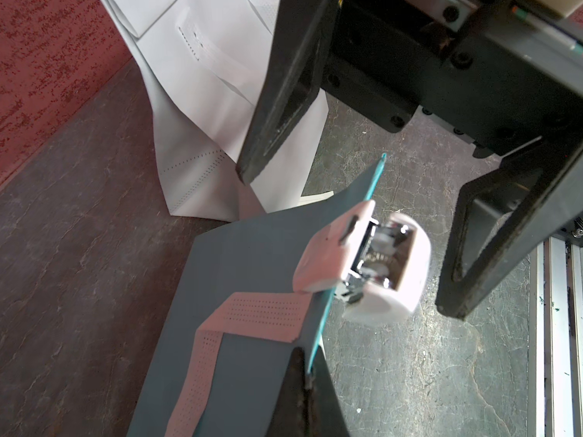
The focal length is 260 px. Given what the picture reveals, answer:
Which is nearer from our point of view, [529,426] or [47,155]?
[529,426]

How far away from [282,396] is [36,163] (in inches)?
19.74

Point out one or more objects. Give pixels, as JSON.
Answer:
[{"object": "small white plastic stapler", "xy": [363, 263]}]

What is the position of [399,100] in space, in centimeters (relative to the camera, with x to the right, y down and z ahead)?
(5.5, -5.7, 12.8)

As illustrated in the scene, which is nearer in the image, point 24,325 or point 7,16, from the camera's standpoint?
point 24,325

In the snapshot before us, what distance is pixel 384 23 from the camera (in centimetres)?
10.4

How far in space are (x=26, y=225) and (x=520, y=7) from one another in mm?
512

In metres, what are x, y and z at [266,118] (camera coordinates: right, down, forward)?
(-0.009, -0.035, 0.096)

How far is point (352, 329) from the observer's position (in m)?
0.31

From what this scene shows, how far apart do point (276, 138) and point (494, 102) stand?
90 millimetres

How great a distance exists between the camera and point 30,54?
372 mm

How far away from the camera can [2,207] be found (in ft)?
1.21

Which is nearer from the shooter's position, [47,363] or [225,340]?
[225,340]

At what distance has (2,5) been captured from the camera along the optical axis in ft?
1.09

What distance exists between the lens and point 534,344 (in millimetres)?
297

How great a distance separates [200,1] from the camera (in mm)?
210

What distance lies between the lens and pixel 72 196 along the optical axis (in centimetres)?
37.5

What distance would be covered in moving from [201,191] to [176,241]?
0.08 metres
